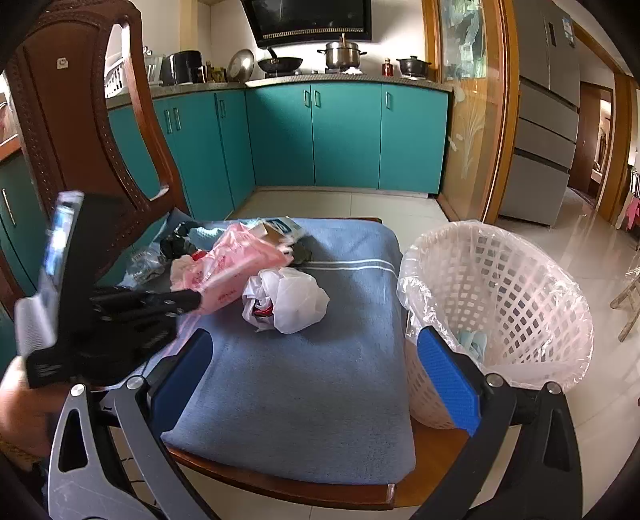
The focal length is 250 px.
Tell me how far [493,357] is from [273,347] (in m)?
0.38

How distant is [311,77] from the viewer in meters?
1.14

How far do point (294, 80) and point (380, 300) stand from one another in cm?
141.8

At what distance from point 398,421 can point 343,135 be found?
1479 millimetres

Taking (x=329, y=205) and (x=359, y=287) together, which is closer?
(x=359, y=287)

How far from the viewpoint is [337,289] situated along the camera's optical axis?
0.965 ft

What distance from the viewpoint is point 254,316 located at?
0.764 feet

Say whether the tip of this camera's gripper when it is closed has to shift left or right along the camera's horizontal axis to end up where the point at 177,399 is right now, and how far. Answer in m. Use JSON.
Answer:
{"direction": "left", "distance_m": 0.053}

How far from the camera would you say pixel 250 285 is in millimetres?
235

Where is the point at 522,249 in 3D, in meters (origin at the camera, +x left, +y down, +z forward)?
(-0.322, -0.017, 0.285)

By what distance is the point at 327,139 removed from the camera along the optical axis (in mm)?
1378

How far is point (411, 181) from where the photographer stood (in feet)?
4.79

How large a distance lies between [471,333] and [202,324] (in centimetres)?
43.0

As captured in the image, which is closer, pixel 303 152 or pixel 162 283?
pixel 162 283

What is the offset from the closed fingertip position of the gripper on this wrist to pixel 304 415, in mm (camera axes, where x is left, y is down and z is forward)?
(12, 94, 47)

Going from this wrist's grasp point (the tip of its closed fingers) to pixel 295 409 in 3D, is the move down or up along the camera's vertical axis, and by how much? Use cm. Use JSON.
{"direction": "down", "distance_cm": 9.0}

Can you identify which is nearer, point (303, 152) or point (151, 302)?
point (151, 302)

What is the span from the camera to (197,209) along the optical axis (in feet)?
3.34

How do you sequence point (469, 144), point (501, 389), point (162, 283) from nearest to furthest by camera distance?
point (501, 389) < point (162, 283) < point (469, 144)

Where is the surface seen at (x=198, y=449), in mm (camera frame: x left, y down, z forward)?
(99, 160, 143)

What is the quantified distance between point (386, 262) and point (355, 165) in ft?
4.22

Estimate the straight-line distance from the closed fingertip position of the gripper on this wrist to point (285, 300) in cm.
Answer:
9.3

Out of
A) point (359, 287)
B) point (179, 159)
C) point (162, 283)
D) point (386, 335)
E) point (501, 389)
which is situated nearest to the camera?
point (501, 389)

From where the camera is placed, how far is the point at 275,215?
1381mm

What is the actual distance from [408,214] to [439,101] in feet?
2.44

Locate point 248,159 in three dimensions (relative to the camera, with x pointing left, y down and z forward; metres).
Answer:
(0.439, -0.646, 1.457)

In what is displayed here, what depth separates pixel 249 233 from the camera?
24.6cm
